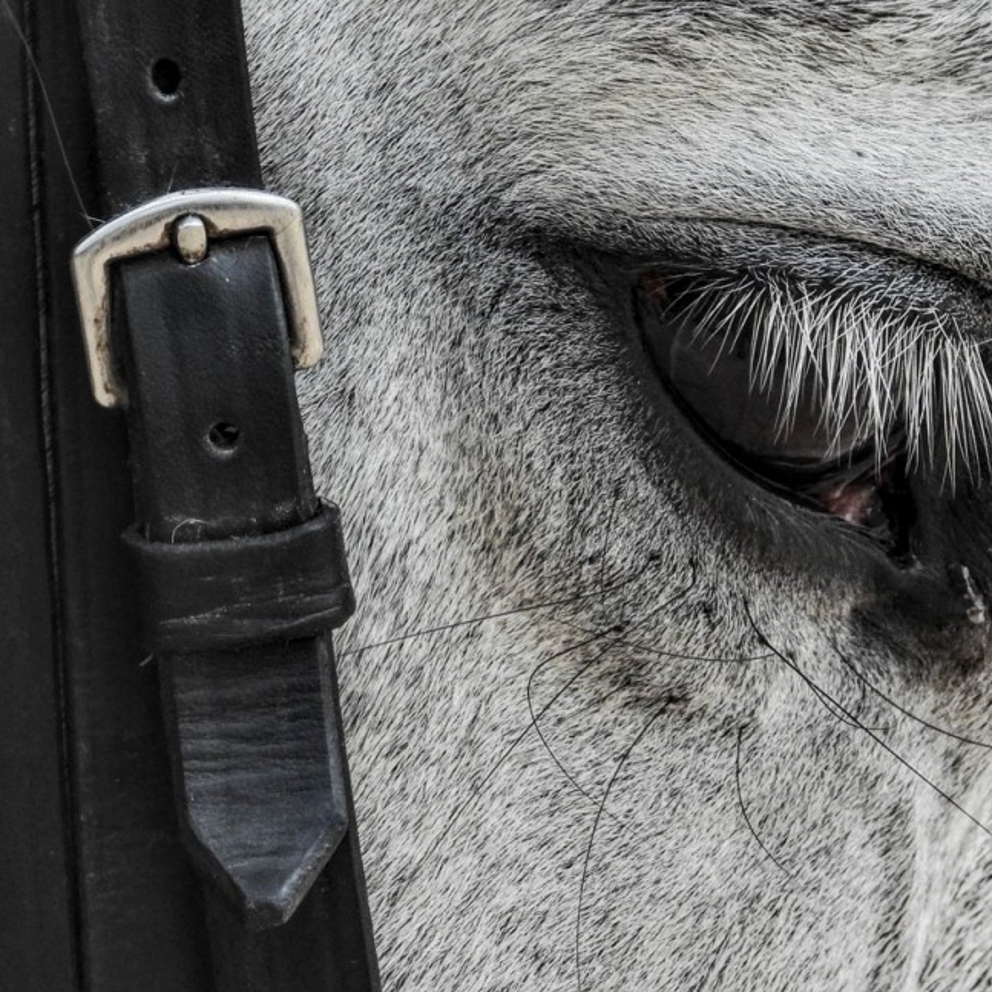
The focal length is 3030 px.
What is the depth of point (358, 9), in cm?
31.7
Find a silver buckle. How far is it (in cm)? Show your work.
Pixel: (190, 244)
Opposite edges: (75, 290), (305, 239)
Apparent size = √((305 − 75)² + (290 − 239)²) = 236 px
Actual size ≈ 2.4 cm
Distance from the camera = focal length × actual size / apparent size = 3030 × 2.4 / 236 = 30.8 cm
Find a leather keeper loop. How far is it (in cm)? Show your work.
Pixel: (244, 586)
Opposite edges: (141, 601), (345, 571)
Apparent size = √((345 − 141)² + (601 − 571)²) = 206 px
Actual size ≈ 2.1 cm
Distance from the camera = focal length × actual size / apparent size = 3030 × 2.1 / 206 = 30.9 cm
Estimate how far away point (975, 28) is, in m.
0.326
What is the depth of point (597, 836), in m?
0.333
